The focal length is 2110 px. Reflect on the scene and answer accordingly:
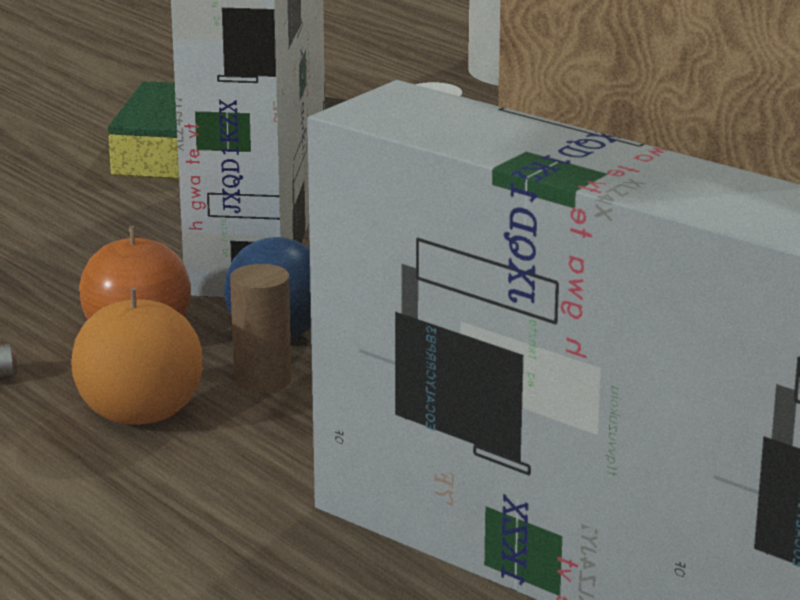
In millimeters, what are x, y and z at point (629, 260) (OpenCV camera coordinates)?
(90, -16, 828)

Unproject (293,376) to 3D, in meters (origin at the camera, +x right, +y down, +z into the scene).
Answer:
(-0.056, 0.041, 1.118)

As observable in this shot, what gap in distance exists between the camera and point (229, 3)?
3.713 ft

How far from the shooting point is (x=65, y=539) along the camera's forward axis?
96.9cm

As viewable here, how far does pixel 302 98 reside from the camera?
125.3 cm

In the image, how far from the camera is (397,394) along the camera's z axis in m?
0.934

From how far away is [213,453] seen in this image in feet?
3.420

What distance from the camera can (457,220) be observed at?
0.877m

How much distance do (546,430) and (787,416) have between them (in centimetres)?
11.8

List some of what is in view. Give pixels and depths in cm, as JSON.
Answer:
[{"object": "cylinder", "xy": [261, 327], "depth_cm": 108.5}]

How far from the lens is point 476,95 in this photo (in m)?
1.520

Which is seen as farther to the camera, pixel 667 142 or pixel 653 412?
pixel 667 142

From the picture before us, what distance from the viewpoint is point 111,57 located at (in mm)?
1597

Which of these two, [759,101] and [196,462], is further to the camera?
[196,462]

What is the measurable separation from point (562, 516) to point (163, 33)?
2.790 feet

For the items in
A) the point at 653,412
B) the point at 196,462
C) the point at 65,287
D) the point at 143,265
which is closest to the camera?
the point at 653,412

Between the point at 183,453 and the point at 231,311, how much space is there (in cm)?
12.2

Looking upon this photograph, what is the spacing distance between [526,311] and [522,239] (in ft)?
0.104
